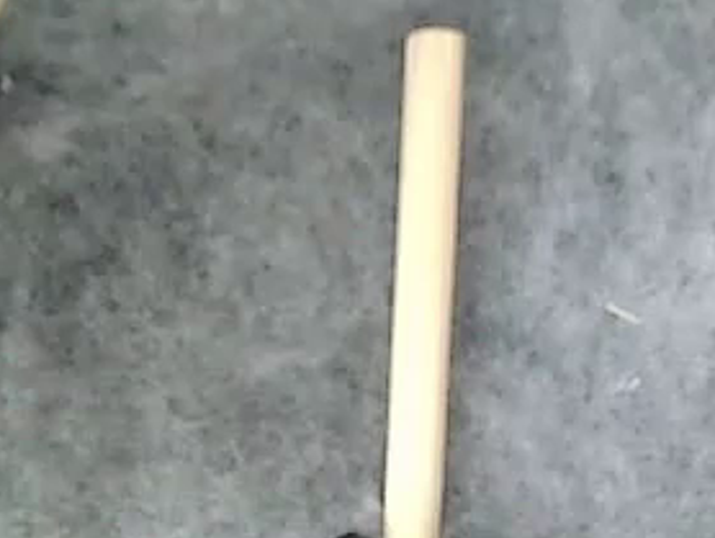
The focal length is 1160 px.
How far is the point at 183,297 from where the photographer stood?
14.0 centimetres

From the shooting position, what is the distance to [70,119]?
14.1 cm

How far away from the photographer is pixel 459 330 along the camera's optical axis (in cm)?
13.9

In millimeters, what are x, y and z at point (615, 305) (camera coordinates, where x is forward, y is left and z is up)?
(138, -31, -4)

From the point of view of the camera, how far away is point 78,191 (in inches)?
5.53

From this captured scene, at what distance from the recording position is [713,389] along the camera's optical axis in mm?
137

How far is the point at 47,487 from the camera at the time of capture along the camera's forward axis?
141 mm

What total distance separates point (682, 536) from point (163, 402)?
65mm

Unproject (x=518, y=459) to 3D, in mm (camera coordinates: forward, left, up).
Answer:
(139, -19, -23)

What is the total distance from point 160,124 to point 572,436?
0.200 ft

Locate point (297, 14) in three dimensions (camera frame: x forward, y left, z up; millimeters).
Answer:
(140, 7, 29)

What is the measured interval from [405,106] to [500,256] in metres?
0.021

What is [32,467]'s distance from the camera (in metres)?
0.141

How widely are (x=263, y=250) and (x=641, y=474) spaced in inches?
2.08

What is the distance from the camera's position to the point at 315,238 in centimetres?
13.9

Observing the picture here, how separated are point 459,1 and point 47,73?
48 millimetres

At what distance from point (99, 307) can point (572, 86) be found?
61mm

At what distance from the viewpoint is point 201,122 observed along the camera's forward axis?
0.140 metres
